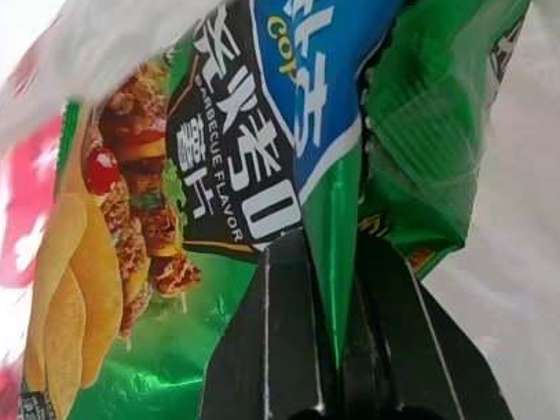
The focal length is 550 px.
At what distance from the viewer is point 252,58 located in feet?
0.353

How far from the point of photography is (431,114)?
8.9cm

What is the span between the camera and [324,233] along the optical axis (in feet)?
0.231

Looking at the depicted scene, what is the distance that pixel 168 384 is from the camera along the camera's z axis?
12.8 centimetres

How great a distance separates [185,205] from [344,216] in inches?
2.59

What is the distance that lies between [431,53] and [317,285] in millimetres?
43

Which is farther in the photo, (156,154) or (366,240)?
(156,154)

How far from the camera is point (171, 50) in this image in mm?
149

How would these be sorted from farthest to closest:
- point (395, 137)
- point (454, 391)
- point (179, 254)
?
point (179, 254), point (395, 137), point (454, 391)

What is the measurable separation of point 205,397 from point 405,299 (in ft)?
0.093

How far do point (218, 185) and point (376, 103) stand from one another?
47 mm

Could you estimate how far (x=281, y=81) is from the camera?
0.319 feet

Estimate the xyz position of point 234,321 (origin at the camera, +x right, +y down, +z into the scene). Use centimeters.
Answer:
(-0.6, 1.5, 7.4)

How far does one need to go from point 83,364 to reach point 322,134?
0.099m

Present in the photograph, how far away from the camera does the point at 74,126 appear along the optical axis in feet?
0.543

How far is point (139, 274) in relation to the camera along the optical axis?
13.4cm

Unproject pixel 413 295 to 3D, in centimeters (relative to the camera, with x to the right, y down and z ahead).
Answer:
(1.8, 1.2, 7.6)

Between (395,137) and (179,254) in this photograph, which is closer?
(395,137)

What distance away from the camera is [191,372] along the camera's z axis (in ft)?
0.414

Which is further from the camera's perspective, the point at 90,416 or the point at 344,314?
the point at 90,416

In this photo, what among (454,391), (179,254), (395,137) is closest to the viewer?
(454,391)

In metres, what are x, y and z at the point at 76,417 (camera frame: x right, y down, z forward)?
(-0.051, 0.052, 0.137)

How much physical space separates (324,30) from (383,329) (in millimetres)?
41
